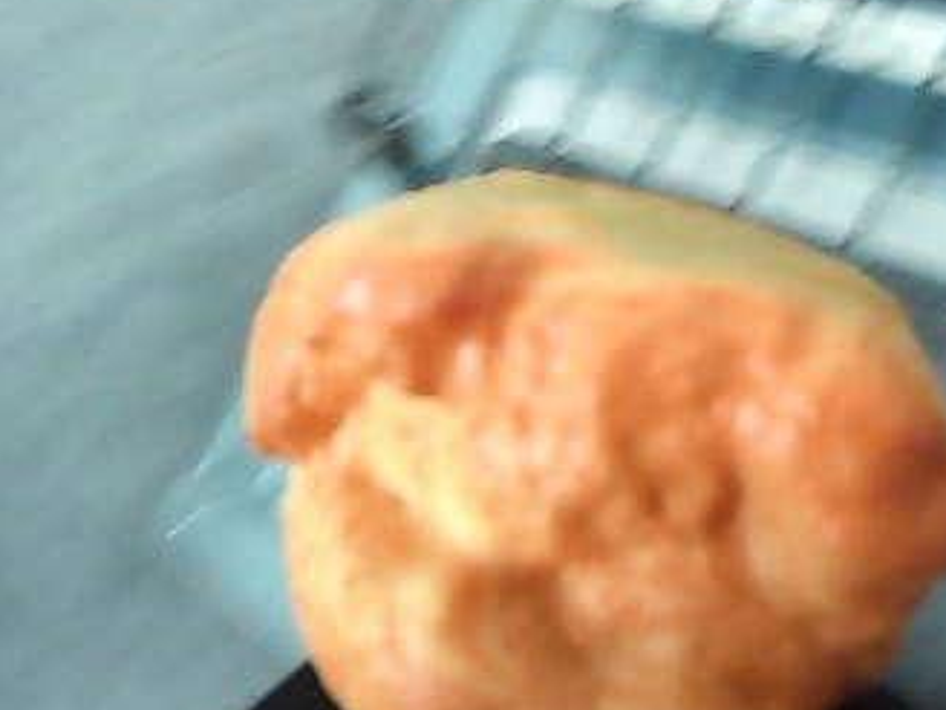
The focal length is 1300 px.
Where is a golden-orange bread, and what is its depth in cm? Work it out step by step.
Pixel: (633, 486)
Endpoints: (252, 342), (881, 671)
Size in pixels = sqrt((881 - 252)^2 + (671 - 342)^2) = 710 px
Actual size ≈ 4.9 cm
Depth = focal length * actual size / size in pixels = 1300 * 4.9 / 710 = 9.0 cm
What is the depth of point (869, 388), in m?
0.082
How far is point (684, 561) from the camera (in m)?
0.082
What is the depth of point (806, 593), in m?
0.082
